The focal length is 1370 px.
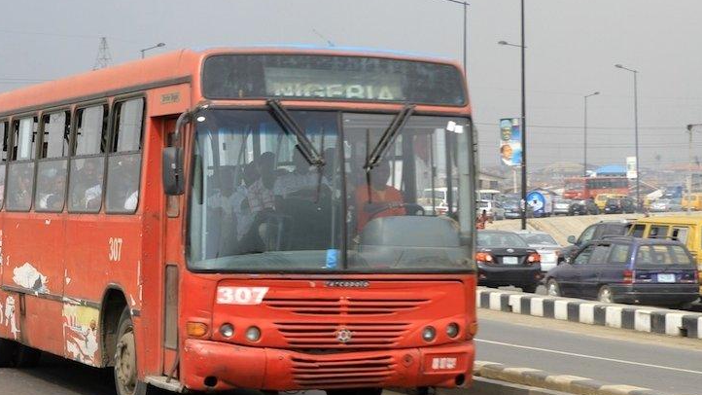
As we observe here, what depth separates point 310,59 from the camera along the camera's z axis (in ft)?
34.9

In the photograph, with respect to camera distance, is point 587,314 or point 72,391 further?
point 587,314

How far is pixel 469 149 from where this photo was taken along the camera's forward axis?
1086 centimetres

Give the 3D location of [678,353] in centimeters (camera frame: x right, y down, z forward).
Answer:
(468, 223, 1959)

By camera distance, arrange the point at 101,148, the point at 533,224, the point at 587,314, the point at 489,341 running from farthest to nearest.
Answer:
1. the point at 533,224
2. the point at 587,314
3. the point at 489,341
4. the point at 101,148

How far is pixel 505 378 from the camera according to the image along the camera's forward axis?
13.0 metres

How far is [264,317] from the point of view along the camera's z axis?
9.98m

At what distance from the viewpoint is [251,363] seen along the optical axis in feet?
32.5

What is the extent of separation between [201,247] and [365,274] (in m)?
1.23

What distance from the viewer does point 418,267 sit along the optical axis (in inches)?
409

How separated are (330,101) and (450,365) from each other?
2.22m

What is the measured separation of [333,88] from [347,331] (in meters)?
1.89

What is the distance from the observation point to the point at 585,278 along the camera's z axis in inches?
1054

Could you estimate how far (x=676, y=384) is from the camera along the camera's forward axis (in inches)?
589

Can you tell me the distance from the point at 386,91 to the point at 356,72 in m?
0.28

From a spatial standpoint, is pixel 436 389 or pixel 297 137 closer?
pixel 297 137

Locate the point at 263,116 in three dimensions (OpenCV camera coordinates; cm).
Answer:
(-66, -61, 1032)

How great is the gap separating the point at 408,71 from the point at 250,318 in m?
2.42

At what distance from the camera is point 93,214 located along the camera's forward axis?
41.3 ft

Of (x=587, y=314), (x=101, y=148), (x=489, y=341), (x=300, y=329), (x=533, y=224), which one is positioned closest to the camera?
(x=300, y=329)

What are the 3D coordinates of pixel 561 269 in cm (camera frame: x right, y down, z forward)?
(430, 148, 2798)

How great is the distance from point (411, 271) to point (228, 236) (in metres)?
1.40

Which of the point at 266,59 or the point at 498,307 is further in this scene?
the point at 498,307
